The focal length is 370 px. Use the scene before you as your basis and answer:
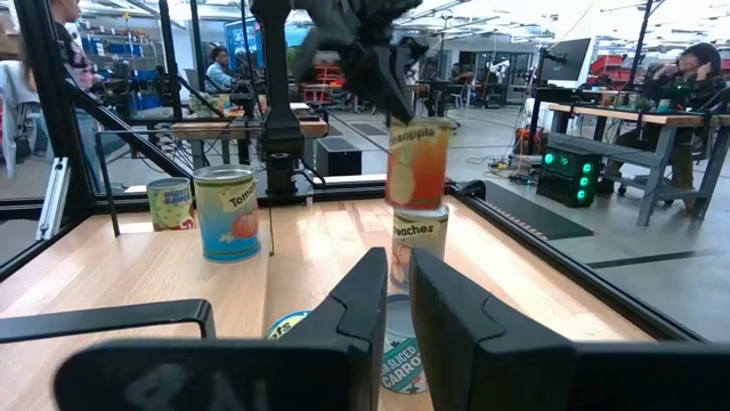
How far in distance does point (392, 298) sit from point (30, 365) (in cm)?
28.3

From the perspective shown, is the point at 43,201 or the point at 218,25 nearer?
the point at 43,201

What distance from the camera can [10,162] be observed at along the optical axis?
2933mm

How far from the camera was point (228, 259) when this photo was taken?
0.427 meters

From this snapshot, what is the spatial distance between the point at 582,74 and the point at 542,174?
91.0cm

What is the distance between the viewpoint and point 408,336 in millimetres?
276

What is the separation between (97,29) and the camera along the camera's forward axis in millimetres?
3824

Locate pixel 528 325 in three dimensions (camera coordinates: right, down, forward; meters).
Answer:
(0.027, 0.020, 0.062)

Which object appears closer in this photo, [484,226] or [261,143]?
[484,226]

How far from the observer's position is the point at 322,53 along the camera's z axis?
1.120 ft

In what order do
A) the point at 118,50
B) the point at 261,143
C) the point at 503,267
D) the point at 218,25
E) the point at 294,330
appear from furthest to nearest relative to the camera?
1. the point at 118,50
2. the point at 218,25
3. the point at 261,143
4. the point at 503,267
5. the point at 294,330

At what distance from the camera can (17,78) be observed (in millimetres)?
2916

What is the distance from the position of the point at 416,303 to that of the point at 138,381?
68 mm

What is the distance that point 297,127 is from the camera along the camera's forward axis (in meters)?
0.705

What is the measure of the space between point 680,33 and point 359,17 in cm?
486.7

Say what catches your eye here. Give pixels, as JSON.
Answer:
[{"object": "orange-labelled can", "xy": [415, 166]}]

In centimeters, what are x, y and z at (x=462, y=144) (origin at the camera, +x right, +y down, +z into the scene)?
(119.1, -74.8, 452.7)

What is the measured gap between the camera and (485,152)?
4.120 m
